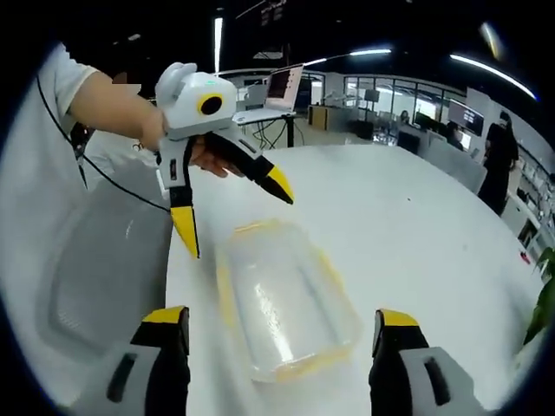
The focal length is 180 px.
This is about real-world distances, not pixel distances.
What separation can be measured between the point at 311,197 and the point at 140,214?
0.381 metres

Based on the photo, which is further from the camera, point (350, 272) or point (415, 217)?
point (415, 217)

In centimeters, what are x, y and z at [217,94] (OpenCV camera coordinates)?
(-5.8, -12.2, 13.6)

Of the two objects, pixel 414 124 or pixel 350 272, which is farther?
pixel 414 124

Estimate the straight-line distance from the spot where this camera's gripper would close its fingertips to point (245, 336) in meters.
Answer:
0.111

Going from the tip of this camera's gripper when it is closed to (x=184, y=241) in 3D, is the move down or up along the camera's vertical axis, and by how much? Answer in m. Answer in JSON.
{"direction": "up", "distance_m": 0.038}

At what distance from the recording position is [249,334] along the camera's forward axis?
186mm

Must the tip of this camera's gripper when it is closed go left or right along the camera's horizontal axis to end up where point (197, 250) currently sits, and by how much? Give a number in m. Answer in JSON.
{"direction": "left", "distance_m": 0.087}

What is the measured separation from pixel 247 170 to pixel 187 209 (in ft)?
0.292

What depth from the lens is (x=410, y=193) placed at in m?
0.436

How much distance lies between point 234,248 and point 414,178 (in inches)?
25.43

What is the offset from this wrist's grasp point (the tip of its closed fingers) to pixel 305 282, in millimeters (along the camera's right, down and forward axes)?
(27, 29, 118)

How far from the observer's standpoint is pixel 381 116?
158.97 inches

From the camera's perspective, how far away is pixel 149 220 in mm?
319

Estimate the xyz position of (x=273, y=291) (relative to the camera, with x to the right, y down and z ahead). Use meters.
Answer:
(-0.007, 0.094, 0.235)

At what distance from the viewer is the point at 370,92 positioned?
131.58 inches

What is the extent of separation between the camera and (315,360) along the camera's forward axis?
0.158 meters

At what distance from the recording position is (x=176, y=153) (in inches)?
6.31

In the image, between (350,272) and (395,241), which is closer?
(350,272)

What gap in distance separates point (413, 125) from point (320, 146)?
4.211 m

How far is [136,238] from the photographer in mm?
258

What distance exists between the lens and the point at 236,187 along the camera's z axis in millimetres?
464

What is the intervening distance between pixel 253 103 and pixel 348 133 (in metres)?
3.082

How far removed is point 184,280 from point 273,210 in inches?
8.77

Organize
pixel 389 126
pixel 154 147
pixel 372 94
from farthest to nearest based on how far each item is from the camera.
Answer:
pixel 389 126
pixel 372 94
pixel 154 147

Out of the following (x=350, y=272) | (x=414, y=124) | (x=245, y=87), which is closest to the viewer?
(x=350, y=272)

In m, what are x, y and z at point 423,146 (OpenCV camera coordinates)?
(2.999, -1.577, 2.646)
